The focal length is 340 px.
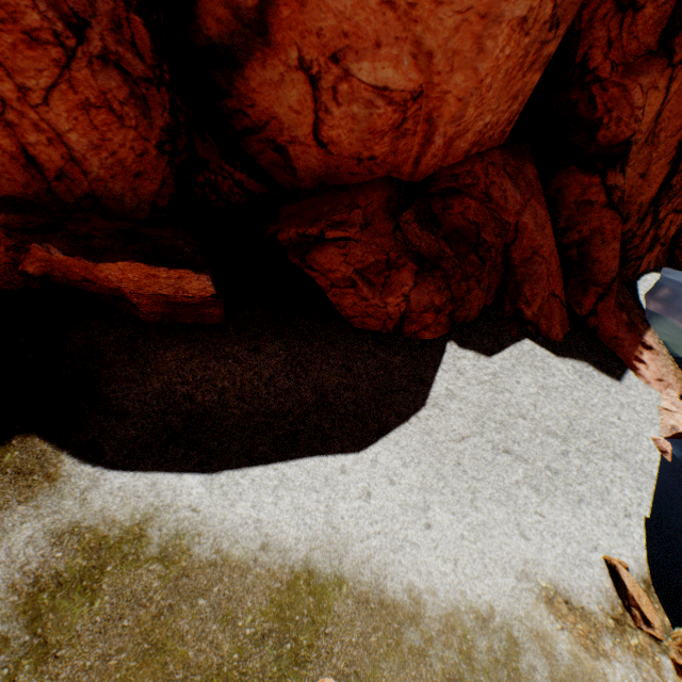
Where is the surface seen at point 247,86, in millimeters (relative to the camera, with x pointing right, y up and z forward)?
(-3215, 8763, 11758)

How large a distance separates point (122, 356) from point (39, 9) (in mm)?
8288

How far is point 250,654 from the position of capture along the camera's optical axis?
566 cm

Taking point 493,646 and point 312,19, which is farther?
point 312,19

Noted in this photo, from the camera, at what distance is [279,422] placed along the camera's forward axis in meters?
8.70

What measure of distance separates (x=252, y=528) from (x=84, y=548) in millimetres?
2900

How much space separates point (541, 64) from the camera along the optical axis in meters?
12.2

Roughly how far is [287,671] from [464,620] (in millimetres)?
3413

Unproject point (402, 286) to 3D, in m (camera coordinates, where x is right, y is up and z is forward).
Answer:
(1.94, 1.74, 10.80)

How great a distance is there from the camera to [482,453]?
948cm

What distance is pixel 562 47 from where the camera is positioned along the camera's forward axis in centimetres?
1394

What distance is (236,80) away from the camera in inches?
462

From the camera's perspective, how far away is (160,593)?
5.98 meters

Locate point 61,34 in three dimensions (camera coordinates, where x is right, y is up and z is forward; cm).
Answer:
(-671, 735, 818)

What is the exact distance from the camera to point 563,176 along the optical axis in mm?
15961

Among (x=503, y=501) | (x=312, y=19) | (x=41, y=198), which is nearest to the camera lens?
(x=503, y=501)

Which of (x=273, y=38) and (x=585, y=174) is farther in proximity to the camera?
(x=585, y=174)

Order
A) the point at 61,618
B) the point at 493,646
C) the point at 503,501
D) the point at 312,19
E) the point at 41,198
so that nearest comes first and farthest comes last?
the point at 61,618 → the point at 493,646 → the point at 503,501 → the point at 41,198 → the point at 312,19

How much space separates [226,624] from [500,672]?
5.03 m

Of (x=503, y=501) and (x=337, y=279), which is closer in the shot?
(x=503, y=501)

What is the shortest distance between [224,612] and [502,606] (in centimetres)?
549

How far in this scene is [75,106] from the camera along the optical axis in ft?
29.1

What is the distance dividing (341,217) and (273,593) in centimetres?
981
